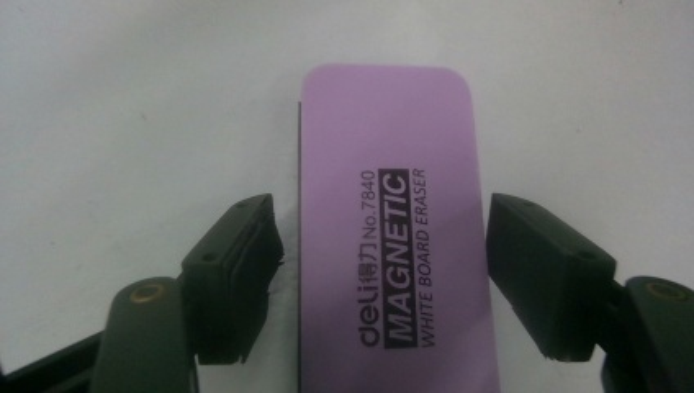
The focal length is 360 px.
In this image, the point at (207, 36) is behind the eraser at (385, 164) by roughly 32mm.
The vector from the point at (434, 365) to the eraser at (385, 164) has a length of 53mm.
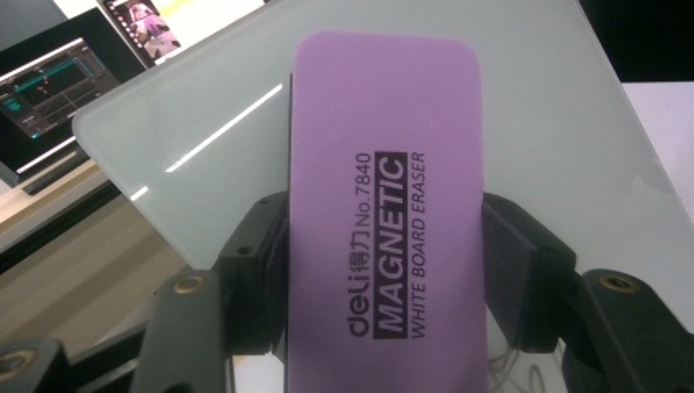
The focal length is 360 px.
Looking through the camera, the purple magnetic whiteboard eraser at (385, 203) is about 85mm away.
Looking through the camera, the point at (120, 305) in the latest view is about 1249mm away.
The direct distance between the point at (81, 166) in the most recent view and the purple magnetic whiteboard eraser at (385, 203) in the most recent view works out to 1397mm.
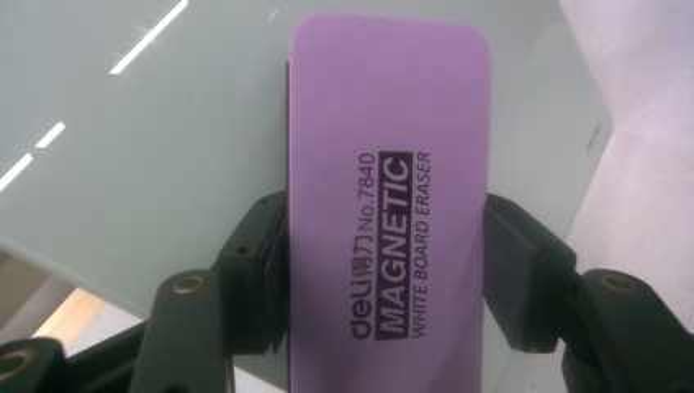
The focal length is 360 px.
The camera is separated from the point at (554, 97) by 181mm.
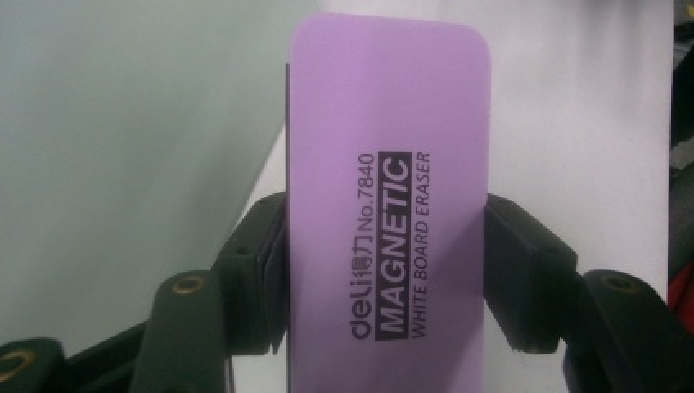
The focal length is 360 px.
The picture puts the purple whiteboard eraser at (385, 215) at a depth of 80mm.
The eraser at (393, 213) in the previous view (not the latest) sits 79mm from the camera.
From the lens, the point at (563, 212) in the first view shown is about 132mm away.
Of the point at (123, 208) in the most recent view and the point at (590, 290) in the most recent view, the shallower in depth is the point at (590, 290) in the most recent view.
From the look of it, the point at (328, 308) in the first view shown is 88mm from the camera.
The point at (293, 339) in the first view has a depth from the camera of 115mm.
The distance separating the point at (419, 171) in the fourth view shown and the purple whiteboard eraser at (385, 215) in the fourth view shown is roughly 13mm.
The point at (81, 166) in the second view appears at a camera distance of 1160mm.
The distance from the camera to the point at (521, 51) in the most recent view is 204mm.
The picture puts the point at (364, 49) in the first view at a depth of 134mm.
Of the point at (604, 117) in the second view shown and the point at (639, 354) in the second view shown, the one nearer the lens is the point at (639, 354) in the second view shown.
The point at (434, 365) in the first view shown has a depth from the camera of 88mm.
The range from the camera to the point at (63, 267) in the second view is 1132mm.
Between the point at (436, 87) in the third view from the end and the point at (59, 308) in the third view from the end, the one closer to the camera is the point at (436, 87) in the third view from the end.
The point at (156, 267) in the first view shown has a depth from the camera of 114mm.
